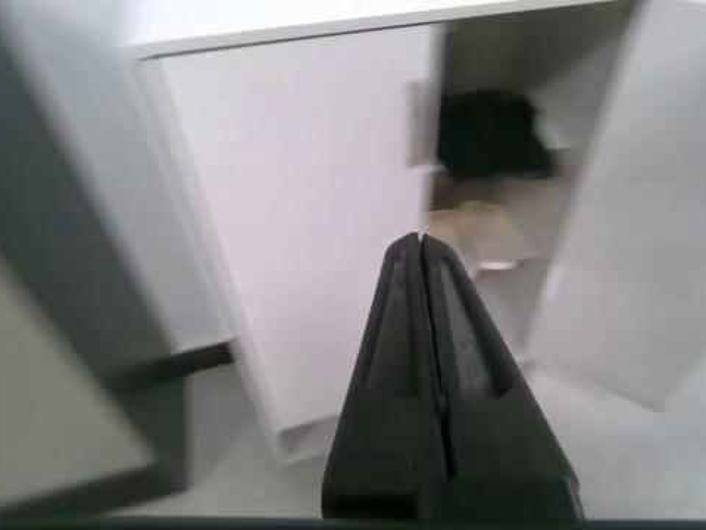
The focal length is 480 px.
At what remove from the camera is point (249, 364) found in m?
0.67

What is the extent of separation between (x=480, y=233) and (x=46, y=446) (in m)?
0.73

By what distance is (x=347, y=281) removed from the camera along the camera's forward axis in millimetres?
620

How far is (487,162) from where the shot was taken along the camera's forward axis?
601 millimetres

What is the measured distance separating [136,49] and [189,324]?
0.75 metres

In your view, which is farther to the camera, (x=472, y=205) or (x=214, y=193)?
(x=472, y=205)

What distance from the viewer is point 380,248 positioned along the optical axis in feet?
1.94

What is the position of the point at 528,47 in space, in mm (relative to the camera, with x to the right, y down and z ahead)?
(268, -330, 731)

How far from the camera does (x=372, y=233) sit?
573 millimetres

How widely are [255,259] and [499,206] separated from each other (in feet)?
1.60

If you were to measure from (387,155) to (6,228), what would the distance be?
0.39m

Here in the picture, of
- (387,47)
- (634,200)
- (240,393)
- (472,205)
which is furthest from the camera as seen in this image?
(240,393)

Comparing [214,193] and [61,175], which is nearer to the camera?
[214,193]

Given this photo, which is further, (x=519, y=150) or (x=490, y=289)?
(x=490, y=289)

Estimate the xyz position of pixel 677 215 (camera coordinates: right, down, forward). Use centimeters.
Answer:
(40.9, -6.2, 59.0)

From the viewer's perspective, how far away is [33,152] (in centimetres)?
60.9

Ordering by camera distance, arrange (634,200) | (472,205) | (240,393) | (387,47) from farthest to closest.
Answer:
(240,393) → (472,205) → (634,200) → (387,47)

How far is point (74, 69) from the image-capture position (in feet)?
2.11

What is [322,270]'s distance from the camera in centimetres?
59.0

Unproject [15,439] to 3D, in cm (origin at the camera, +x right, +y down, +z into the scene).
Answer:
(-45.0, 23.3, 67.4)

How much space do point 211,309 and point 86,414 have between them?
36.9 cm

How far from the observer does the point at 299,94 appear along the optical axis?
16.70 inches

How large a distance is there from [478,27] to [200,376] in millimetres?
895
